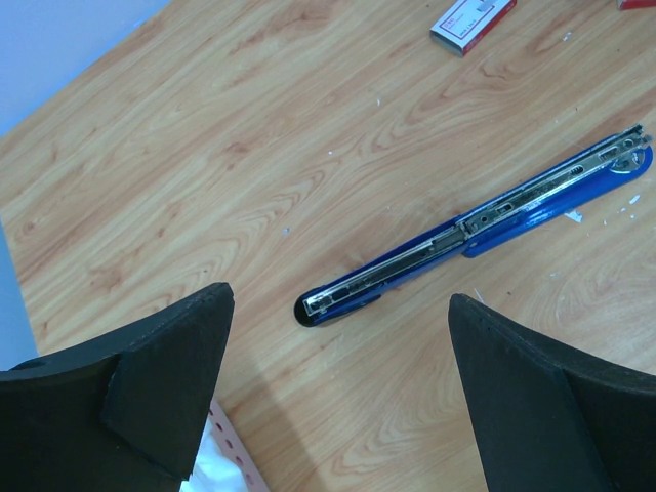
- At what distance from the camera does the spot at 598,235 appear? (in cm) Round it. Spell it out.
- Twenty-nine centimetres
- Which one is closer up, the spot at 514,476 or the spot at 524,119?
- The spot at 514,476
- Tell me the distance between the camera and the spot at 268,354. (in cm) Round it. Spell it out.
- Thirty-four centimetres
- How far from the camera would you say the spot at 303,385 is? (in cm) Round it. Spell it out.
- Thirty-two centimetres
